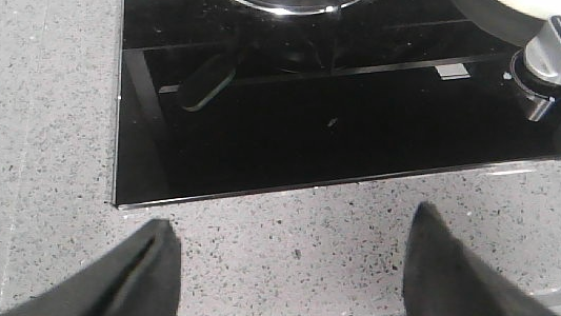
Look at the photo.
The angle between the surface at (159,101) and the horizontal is 1 degree.
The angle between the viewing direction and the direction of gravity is 31 degrees.
